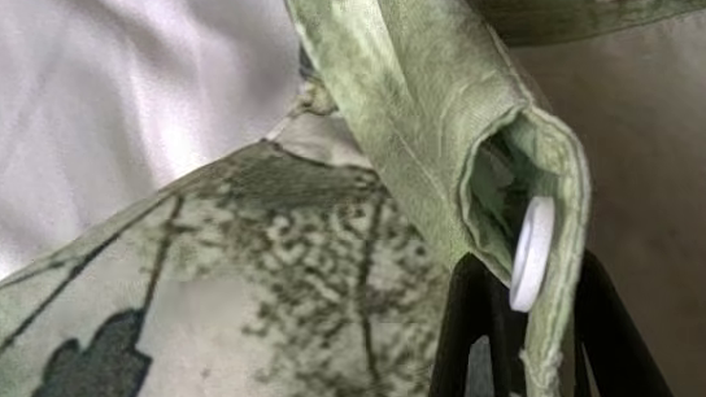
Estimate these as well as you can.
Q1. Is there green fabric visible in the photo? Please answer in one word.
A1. Yes

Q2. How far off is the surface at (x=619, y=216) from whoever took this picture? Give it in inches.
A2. 6.8

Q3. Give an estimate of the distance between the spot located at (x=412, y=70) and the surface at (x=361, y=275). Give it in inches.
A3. 1.4

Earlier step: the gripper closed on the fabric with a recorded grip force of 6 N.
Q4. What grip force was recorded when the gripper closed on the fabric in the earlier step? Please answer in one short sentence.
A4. The recorded grip force was 6 N.

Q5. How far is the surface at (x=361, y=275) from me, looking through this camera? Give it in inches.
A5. 5.6

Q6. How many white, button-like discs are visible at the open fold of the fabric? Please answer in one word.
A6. One

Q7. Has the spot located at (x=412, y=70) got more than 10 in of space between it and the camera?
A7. nope

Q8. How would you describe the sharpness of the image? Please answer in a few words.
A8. Somewhat soft and grainy

